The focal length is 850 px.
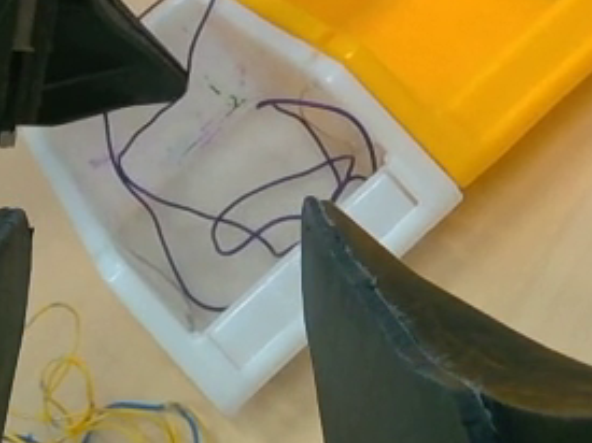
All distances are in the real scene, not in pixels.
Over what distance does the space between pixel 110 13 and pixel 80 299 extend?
6.70 inches

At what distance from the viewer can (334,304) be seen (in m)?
0.12

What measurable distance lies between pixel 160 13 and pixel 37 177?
18.1 cm

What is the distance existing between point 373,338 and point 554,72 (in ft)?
0.86

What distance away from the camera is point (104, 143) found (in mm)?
428

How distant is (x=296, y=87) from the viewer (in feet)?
1.19

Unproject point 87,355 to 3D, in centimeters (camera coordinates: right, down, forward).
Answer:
(-10.2, 6.5, 41.5)

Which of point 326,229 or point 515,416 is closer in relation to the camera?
point 515,416

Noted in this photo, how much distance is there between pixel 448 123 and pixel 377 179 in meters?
0.03

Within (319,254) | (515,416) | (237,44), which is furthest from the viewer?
(237,44)

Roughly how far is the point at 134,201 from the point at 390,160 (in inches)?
7.07

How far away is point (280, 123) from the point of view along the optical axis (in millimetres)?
439

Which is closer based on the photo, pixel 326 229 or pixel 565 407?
pixel 565 407

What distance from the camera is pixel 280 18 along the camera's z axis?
0.36 metres

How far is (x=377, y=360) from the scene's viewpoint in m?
0.09

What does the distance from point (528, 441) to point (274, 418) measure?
0.30 metres

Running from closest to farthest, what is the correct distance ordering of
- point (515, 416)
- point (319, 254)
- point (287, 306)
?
point (515, 416) → point (319, 254) → point (287, 306)

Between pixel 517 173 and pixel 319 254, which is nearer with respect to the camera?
pixel 319 254

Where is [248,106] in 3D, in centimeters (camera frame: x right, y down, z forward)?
(-2.6, -6.3, 45.9)

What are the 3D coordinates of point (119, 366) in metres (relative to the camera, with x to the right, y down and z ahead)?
(-0.082, 0.067, 0.399)

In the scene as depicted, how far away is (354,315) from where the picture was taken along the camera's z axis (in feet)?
0.33

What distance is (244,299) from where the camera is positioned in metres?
0.32

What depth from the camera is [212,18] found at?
39.8 centimetres
